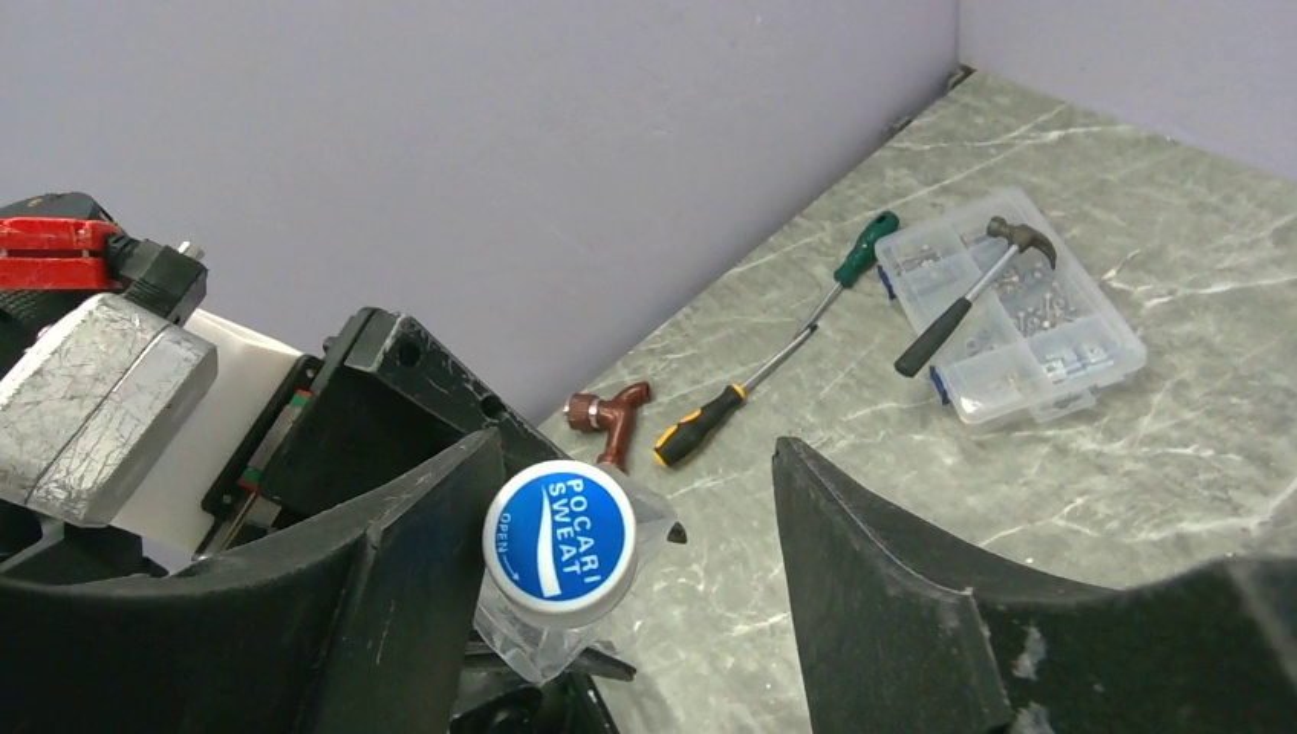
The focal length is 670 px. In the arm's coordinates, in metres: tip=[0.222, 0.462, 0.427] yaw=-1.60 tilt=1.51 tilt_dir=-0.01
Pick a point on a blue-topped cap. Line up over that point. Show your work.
Blue-topped cap: pixel (560, 516)
Where the gripper would land: (901, 718)
Error right in the picture ≈ -0.007 m
Error up in the picture ≈ -0.022 m (as if seen from straight overhead; perspective puts the point's pixel above the landing spot)
Picture right, in the arm's axes = (cos(yaw), sin(yaw)) = (cos(-1.60), sin(-1.60)) = (-0.029, -1.000)
Picture up, in the arm's axes = (-sin(yaw), cos(yaw)) = (1.000, -0.029)
Move = error right × picture right + error up × picture up = -0.007 × (-0.029, -1.000) + (-0.022) × (1.000, -0.029) = (-0.022, 0.008) m
New position = tip + move = (0.222, 0.462) + (-0.022, 0.008) = (0.200, 0.470) m
Length of the move = √((-0.022)² + 0.008²) = 0.023 m
Lined up before moving (within 0.02 m)? 0.023 ≥ 0.02, so no
